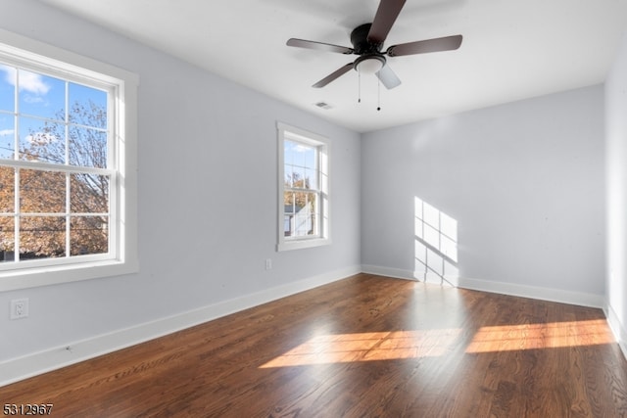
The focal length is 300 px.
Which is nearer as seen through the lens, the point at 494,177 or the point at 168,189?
the point at 168,189

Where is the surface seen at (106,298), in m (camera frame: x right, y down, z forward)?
(-1.68, 0.72, 2.46)

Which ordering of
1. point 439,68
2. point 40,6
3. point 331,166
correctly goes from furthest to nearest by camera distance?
point 331,166, point 439,68, point 40,6

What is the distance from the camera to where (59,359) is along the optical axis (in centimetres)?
220

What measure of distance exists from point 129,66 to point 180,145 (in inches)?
30.2

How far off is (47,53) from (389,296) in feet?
13.7

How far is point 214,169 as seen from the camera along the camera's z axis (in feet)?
10.8

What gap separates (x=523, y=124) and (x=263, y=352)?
14.0 ft

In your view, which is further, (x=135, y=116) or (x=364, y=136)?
(x=364, y=136)

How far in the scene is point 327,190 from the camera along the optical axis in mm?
4977

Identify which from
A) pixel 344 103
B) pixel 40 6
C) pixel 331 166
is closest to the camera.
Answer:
pixel 40 6

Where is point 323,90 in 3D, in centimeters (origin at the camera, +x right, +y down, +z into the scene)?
(13, -146, 373)

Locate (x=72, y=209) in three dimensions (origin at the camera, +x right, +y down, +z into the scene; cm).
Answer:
(-192, 0, 241)

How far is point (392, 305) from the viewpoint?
11.9 feet

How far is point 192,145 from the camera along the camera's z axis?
3.08 m

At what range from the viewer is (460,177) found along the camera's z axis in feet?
15.0

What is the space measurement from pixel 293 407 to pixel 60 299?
6.15ft

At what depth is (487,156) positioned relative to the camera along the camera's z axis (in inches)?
171

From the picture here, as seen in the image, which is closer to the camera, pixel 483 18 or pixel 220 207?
pixel 483 18

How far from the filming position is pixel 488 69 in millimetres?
3186

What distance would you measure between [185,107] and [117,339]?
7.18 feet

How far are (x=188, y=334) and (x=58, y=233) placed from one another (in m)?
1.36

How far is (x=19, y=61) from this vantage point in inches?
84.9
